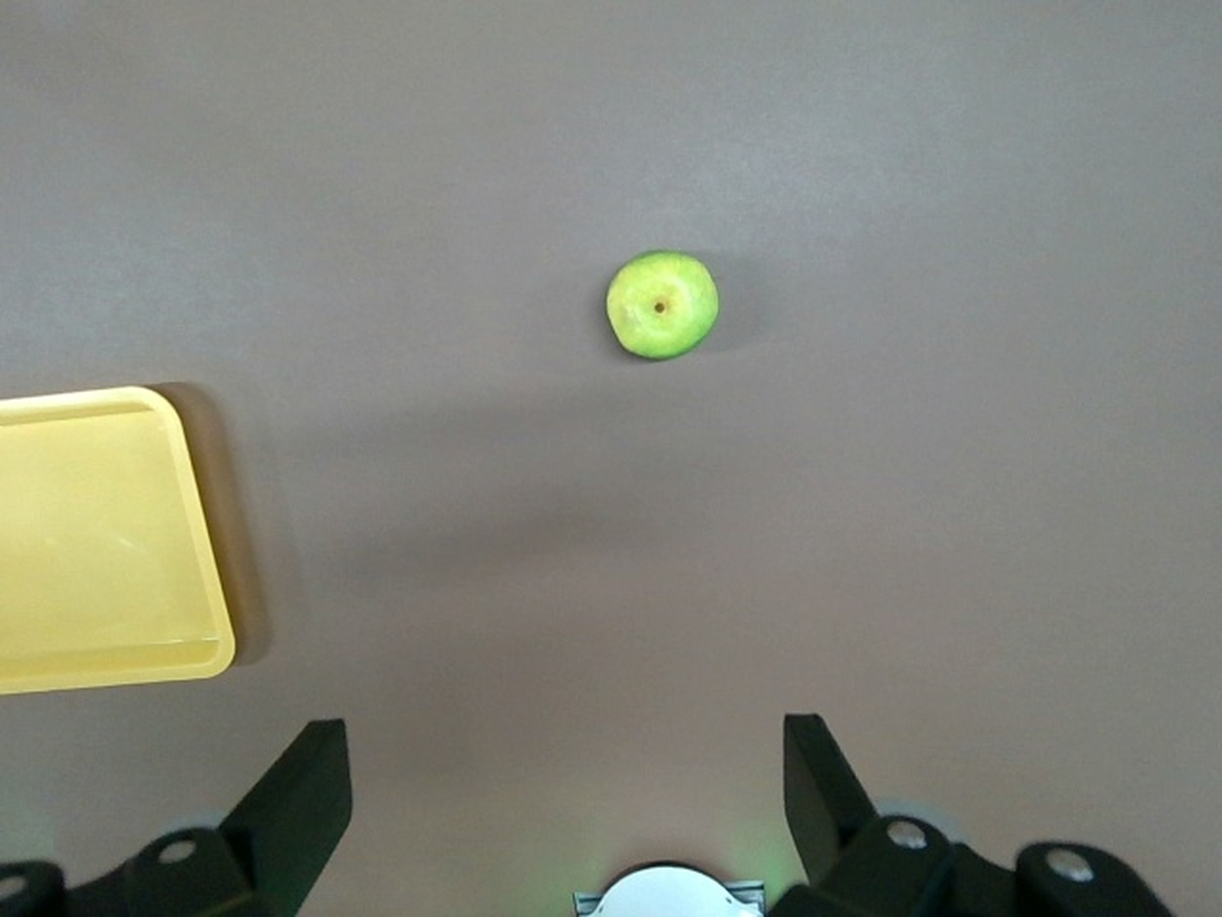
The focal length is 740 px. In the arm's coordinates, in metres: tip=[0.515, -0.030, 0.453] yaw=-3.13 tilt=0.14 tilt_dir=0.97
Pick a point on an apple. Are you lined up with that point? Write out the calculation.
Apple: pixel (663, 304)
Spot straight below the gripper: (640, 409)
Gap right in the image ≈ 0.019 m
Gap up in the image ≈ 0.085 m
Image right, in the arm's axes = (cos(yaw), sin(yaw)) = (cos(-3.13), sin(-3.13)) = (-1.000, -0.012)
Image up, in the arm's axes = (-sin(yaw), cos(yaw)) = (0.012, -1.000)
Move = gap right * image right + gap up * image up = 0.019 * (-1.000, -0.012) + 0.085 * (0.012, -1.000) = (-0.018, -0.085) m
Goal = tip + move = (0.515, -0.030) + (-0.018, -0.085) = (0.497, -0.115) m
Length of the move = sqrt((-0.018)^2 + (-0.085)^2) = 0.087 m
Lined up (within 0.02 m)? 0.087 >= 0.02, so no
